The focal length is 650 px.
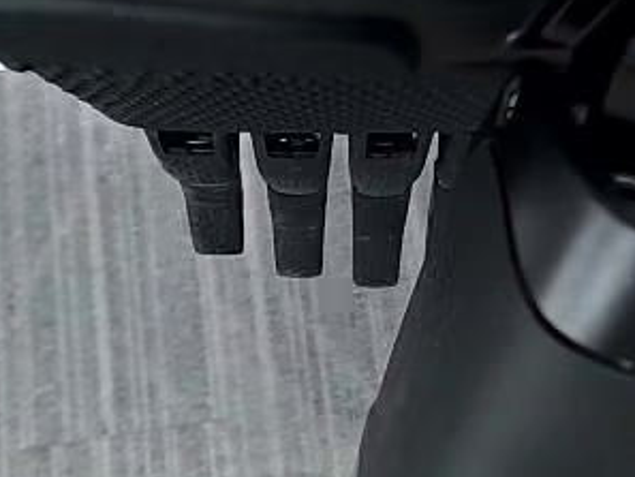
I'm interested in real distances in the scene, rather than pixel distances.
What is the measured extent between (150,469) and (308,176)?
0.539m

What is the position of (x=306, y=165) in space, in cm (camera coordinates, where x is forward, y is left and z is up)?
(11.6, 0.2, 1.3)

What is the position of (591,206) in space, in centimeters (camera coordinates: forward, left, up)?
(5.2, -2.2, 0.3)

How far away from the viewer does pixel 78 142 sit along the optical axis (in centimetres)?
67.6

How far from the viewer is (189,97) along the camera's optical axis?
3.09 inches

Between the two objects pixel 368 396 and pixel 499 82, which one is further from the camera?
pixel 368 396

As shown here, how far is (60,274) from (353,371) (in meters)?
0.303

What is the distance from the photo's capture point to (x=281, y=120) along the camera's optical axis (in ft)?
0.261

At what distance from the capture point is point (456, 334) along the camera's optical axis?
64 mm

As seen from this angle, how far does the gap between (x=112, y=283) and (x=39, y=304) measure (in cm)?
7.4

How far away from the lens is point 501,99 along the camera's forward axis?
0.209 ft

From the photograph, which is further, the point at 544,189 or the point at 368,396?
the point at 368,396

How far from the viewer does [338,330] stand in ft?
1.941

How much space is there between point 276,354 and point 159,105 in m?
0.529

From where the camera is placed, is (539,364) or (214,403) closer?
(539,364)

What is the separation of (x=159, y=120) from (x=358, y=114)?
1.09 inches

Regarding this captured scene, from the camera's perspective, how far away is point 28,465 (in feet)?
1.987

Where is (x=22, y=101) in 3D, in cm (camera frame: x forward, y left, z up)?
(69.5, 30.4, 14.1)

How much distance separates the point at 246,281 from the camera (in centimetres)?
61.7

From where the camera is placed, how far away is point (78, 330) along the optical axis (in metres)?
0.630

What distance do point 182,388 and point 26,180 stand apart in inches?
10.58
